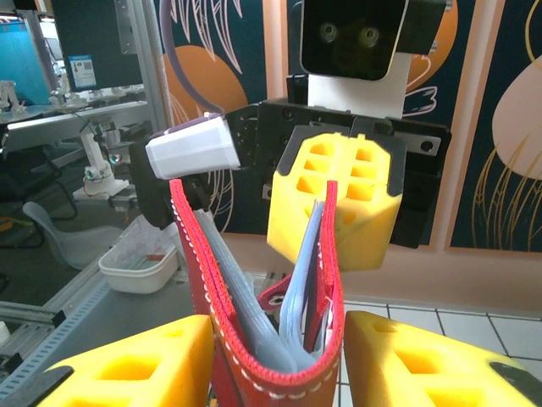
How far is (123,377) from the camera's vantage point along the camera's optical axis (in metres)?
0.072

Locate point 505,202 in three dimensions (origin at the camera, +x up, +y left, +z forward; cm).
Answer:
(1.0, -47.2, 66.7)

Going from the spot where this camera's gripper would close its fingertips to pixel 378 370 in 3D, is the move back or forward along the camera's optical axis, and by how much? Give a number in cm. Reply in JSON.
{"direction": "back", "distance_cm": 2.9}

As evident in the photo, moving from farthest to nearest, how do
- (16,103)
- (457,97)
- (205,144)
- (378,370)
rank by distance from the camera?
(16,103) > (457,97) > (205,144) > (378,370)

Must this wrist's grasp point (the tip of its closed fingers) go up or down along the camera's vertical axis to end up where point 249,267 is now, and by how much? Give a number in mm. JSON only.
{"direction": "down", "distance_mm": 121}

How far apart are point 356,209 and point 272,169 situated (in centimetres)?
8.5

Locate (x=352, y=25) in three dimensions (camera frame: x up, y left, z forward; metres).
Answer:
(0.082, -0.037, 0.151)

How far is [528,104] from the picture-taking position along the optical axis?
0.583m

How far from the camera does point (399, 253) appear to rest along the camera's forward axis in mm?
764

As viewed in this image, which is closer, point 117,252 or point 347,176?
point 347,176

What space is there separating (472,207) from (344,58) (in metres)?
0.650

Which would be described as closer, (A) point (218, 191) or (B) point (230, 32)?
(B) point (230, 32)

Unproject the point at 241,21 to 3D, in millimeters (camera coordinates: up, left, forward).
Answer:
(341, 53, 612)

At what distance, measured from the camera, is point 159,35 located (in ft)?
2.118

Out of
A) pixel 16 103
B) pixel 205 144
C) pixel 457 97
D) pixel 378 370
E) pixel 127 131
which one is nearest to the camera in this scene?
pixel 378 370

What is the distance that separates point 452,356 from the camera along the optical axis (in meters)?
0.066

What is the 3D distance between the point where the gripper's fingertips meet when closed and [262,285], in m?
0.743

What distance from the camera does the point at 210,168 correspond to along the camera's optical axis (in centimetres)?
37.7

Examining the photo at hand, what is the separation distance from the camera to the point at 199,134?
0.363 metres

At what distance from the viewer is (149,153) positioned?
0.432 metres

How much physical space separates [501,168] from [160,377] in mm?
751

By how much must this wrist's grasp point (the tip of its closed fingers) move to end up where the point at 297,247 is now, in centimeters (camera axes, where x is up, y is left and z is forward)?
(1.9, -0.8, 3.6)

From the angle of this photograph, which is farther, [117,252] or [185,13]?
[117,252]

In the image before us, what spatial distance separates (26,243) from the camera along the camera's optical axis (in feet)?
8.729

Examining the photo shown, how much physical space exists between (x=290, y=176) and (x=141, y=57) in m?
0.638

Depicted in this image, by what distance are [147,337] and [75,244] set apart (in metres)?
1.608
